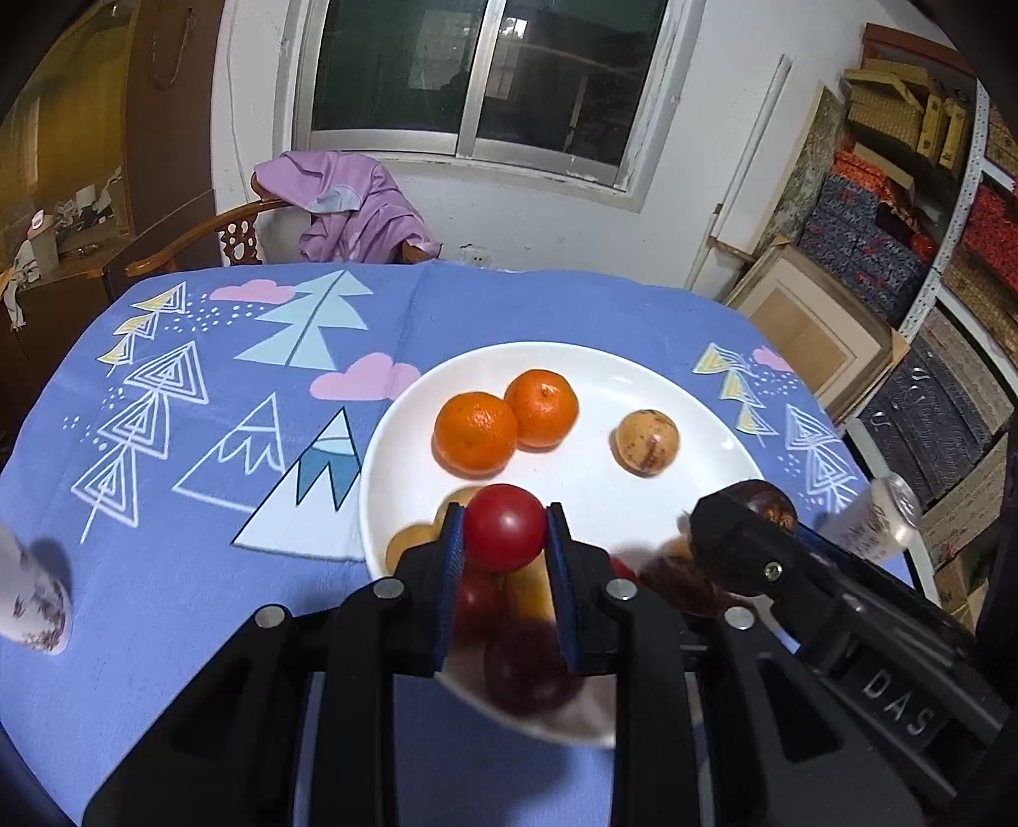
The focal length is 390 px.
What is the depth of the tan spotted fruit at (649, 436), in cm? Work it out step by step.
True span: about 4.4 cm
Edge pixels: (626, 469), (666, 414)
Span in pixels = sqrt((666 - 626)^2 + (469 - 414)^2) = 68 px
Depth = focal length * true span / span in pixels = 390 * 4.4 / 68 = 25.2 cm
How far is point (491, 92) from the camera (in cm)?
88.3
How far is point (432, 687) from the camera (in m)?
0.146
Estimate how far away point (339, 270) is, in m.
0.363
